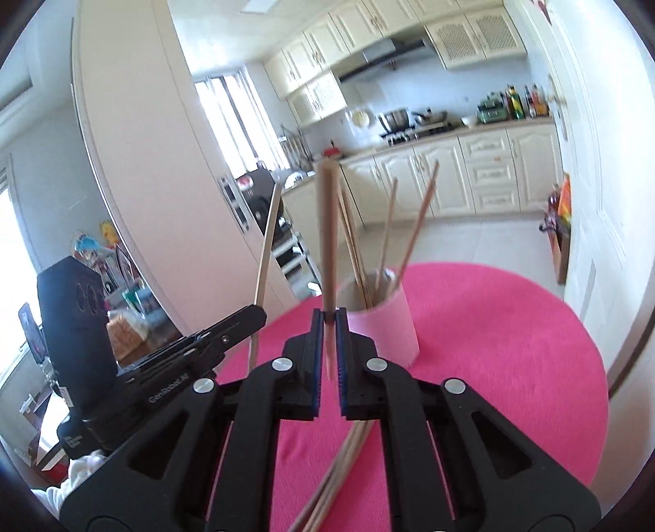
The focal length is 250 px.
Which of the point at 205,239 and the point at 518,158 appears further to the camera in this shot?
the point at 518,158

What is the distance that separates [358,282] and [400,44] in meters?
2.495

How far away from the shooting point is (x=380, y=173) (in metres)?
2.387

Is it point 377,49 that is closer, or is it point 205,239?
point 205,239

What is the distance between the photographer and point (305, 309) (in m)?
0.474

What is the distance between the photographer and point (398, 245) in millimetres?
2215

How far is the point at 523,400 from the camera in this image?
156mm

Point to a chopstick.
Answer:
[328,229]

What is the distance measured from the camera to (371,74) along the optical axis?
2.093 m

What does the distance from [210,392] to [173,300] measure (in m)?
0.509

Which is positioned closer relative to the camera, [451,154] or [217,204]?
[217,204]

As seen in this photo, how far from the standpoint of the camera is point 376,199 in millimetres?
2574

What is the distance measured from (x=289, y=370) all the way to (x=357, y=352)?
2.7 cm

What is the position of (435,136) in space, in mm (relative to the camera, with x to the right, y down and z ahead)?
(909, -996, 1874)

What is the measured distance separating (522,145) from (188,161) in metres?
2.178

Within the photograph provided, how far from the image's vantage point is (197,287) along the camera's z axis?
510 mm

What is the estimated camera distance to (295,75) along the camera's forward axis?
2368 mm

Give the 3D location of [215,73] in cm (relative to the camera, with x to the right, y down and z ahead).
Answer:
(-131.1, -207.3, 217.8)
